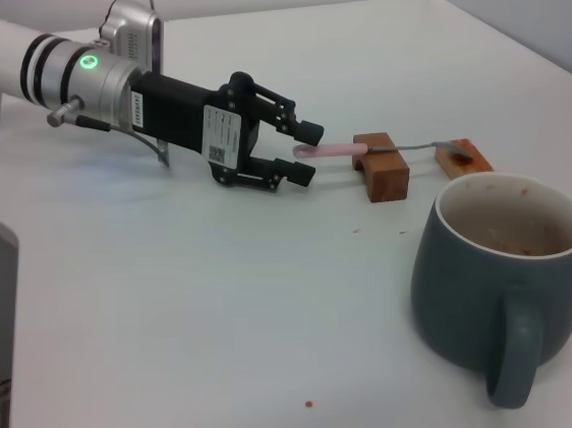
Which has the lower depth value, the spot at pixel <103, 198> or the spot at pixel <519, 302>? Return JSON.
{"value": "spot at pixel <519, 302>"}
What distance separates the spot at pixel <60, 182> from the camera (centimeters)? A rough figure will do. Return JSON.
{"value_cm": 51}
distance the spot at pixel <60, 182> and the spot at pixel <70, 270>
In centimeters, please. A rough figure will do. Return JSON.
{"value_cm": 12}
How far off is the spot at pixel <271, 19> from whoever took this picture (centimeters)? A rough figure will do. Return JSON.
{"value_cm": 84}
How far is the spot at pixel <265, 319> from me, looking through this camera (centimeters)? A rough figure will do. Return JSON.
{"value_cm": 38}
Which has the lower depth value, the spot at pixel <70, 270> or the spot at pixel <129, 182>? Return JSON.
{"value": "spot at pixel <70, 270>"}
Checking: how far is the spot at pixel <271, 19> from the spot at pixel <265, 319> (centimeters)? A rough figure will do. Return JSON.
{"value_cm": 56}
